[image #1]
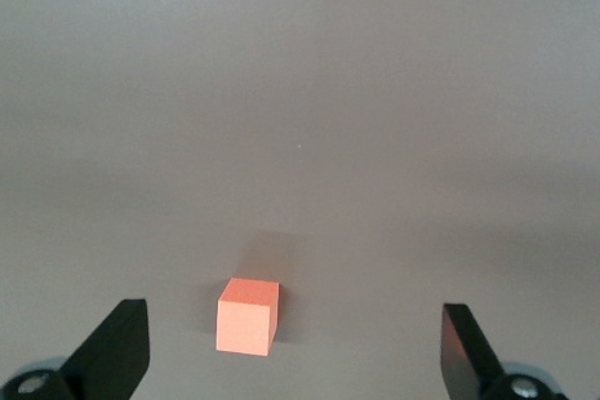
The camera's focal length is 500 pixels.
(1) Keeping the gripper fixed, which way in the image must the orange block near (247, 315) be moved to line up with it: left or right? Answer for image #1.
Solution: Right
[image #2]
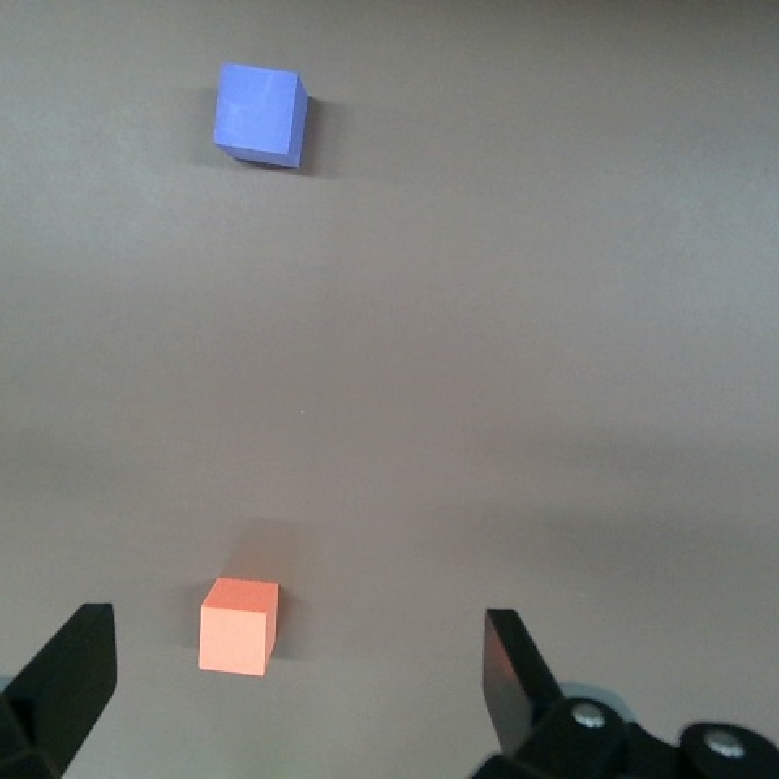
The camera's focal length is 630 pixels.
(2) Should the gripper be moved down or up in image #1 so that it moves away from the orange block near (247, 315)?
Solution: Up
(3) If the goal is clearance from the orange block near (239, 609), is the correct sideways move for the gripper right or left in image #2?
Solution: Right
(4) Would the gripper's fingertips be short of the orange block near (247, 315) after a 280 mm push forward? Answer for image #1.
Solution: Yes
